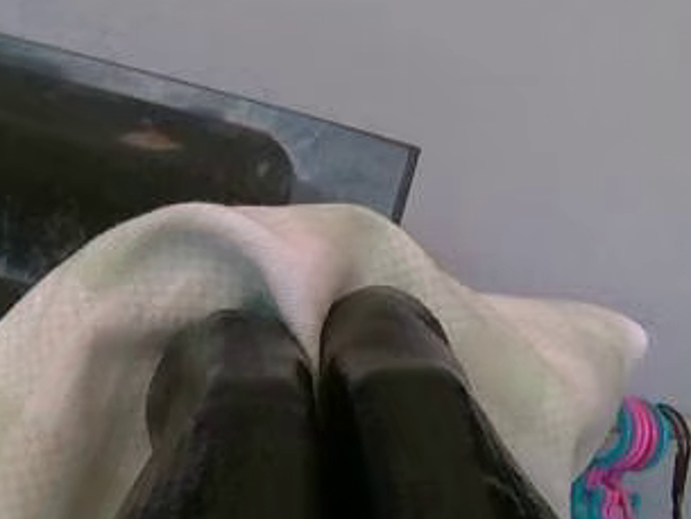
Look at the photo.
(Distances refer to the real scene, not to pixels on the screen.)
[request] need distance point (209, 243) to point (211, 359)
[reply] 1.9 centimeters
[request] Taking depth into account, what's the distance between point (474, 411) and point (211, 268)?
[reply] 3.3 centimeters
[request] Who is nearer to the camera, point (504, 481) or point (211, 268)?
[reply] point (504, 481)
[request] How far is point (347, 270) from where the picture was taken?
[reply] 9.9 centimeters
